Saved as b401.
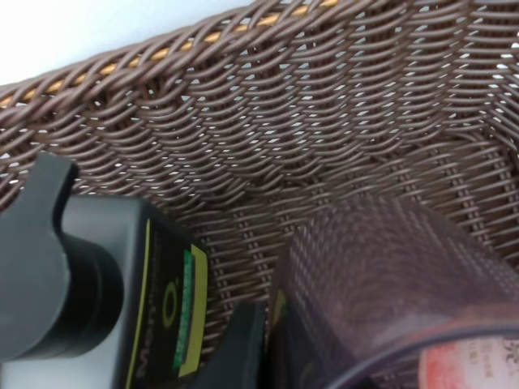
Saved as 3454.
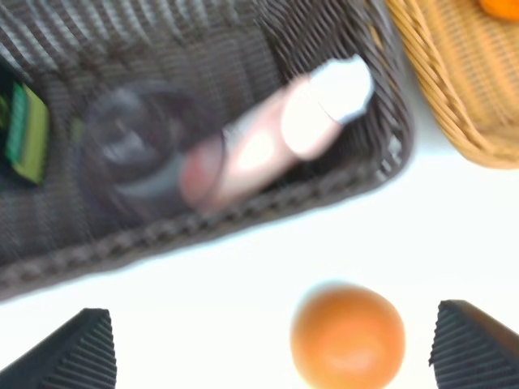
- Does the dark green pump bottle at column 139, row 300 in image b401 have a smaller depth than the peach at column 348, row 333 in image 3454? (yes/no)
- Yes.
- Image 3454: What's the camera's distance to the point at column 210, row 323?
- About 295 mm.
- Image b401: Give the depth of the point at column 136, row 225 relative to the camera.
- About 146 mm.
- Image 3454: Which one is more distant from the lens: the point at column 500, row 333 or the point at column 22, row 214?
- The point at column 22, row 214.
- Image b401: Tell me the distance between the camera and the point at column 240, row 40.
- About 174 mm.
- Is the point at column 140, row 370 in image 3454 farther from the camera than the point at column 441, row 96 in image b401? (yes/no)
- Yes.
